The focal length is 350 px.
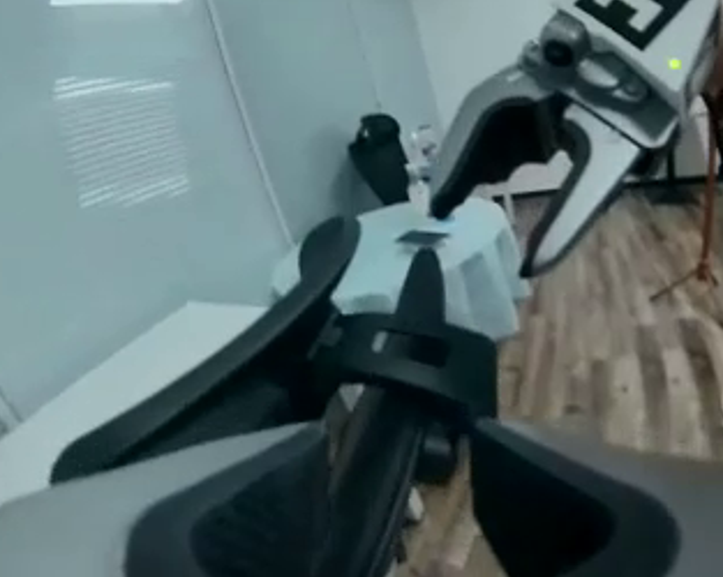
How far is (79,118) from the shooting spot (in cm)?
79.3

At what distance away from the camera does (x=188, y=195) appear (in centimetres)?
113.2

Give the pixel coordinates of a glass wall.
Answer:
(28, 130)

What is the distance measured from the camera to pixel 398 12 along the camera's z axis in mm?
2429

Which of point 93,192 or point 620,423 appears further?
point 620,423

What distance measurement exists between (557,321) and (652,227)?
1481mm

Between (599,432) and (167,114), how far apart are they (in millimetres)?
1993

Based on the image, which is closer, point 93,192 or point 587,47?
point 587,47

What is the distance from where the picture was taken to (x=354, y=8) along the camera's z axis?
6.309 feet

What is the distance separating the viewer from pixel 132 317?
98.7 cm

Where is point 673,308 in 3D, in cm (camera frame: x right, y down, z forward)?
(171.7, 14.0, 152.5)

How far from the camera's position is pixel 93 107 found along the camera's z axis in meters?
0.82

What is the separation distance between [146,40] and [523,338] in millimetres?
2170

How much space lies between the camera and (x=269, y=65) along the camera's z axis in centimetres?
139.7

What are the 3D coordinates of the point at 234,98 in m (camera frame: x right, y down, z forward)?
(-0.526, -0.768, 1.257)

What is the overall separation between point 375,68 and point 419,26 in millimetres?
1253

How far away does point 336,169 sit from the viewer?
186.8cm

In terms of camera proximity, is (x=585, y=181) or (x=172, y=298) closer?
(x=585, y=181)
